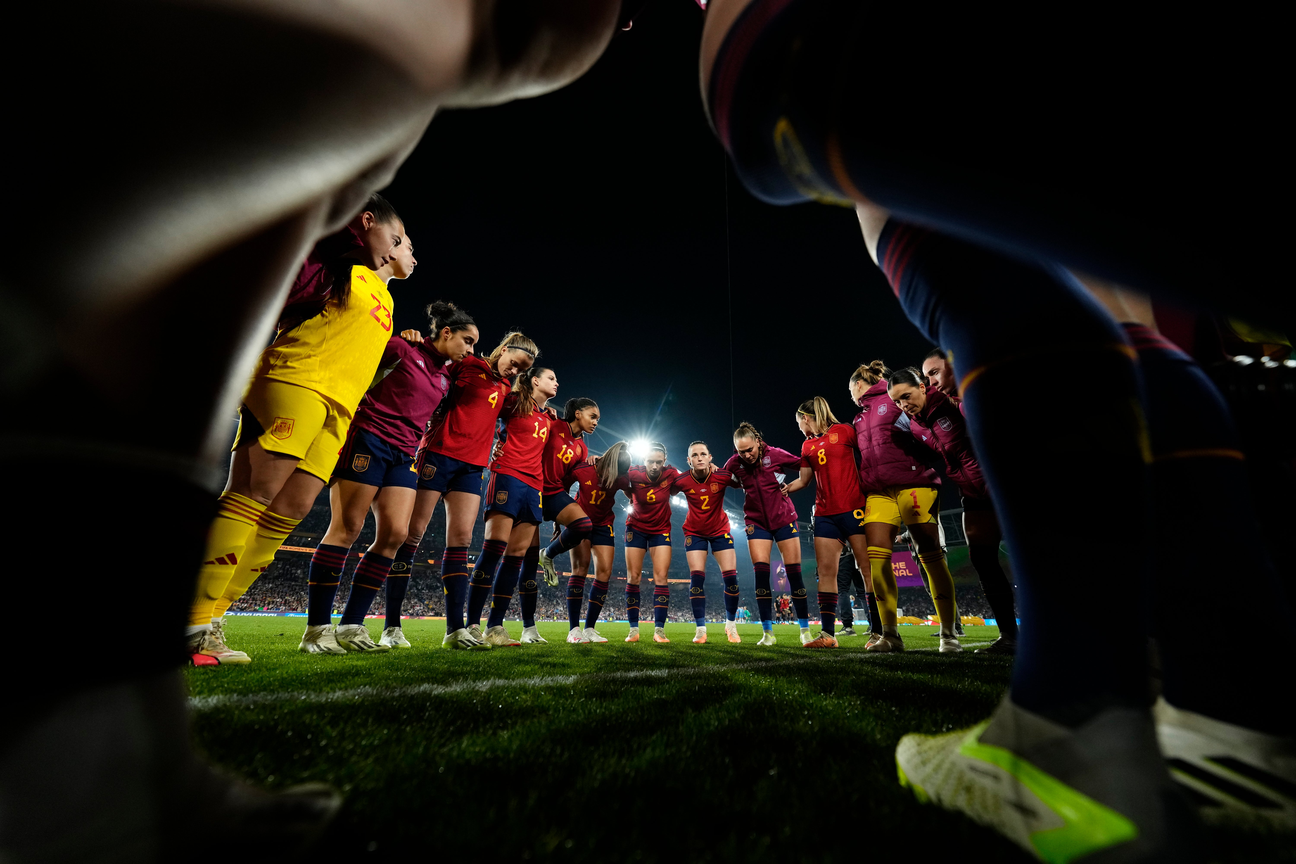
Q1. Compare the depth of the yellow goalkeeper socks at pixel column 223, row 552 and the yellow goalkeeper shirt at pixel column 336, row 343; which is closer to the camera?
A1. I'd say the yellow goalkeeper socks.

